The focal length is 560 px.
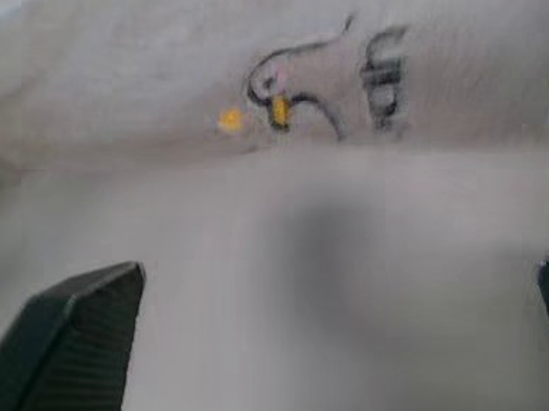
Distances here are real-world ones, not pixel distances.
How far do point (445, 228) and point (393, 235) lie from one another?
0.47 inches

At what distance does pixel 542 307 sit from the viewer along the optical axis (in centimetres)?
9.2

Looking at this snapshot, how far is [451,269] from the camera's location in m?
0.109

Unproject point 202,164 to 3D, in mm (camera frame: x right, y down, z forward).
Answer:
(-21, -12, 164)

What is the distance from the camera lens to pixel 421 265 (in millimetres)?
114

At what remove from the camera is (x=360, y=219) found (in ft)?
0.422

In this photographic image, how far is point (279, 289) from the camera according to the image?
5.13 inches

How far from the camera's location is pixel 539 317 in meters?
0.091

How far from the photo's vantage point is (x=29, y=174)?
0.240 m

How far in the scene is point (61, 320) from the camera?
70mm

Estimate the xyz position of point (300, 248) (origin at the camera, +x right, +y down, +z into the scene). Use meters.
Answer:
(0.006, 0.010, 0.134)

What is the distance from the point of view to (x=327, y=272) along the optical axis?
12.8 centimetres

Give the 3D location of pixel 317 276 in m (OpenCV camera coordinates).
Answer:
(0.010, 0.017, 0.129)
